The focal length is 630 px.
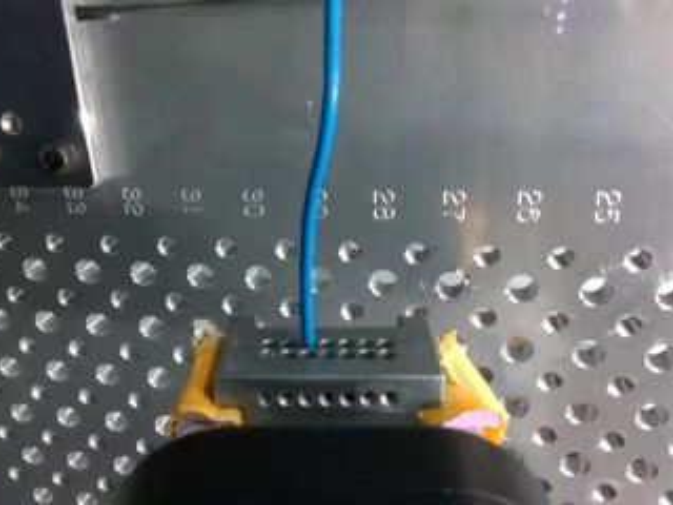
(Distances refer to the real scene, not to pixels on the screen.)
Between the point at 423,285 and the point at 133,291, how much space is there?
9.7cm

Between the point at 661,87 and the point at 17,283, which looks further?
the point at 17,283

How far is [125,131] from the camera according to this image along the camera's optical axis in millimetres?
192

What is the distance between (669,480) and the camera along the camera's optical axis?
7.85 inches

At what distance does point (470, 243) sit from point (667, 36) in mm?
70

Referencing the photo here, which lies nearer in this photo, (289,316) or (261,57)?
(261,57)

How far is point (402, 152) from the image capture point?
17.9 centimetres

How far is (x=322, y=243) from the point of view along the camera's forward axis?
0.632ft

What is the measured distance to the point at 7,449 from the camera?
248mm

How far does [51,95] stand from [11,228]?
0.169ft

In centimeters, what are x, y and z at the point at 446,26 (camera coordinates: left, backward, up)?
(-2.8, -16.6, 5.8)

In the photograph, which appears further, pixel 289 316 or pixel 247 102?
pixel 289 316

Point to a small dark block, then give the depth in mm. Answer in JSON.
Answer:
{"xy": [331, 365], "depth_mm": 108}

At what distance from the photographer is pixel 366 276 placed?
194 mm

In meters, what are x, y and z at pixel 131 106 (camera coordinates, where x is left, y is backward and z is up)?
(0.061, -0.189, 0.044)

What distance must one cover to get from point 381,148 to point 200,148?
5.4 cm

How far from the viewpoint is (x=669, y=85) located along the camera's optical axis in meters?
0.161

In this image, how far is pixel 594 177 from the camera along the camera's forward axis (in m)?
0.172
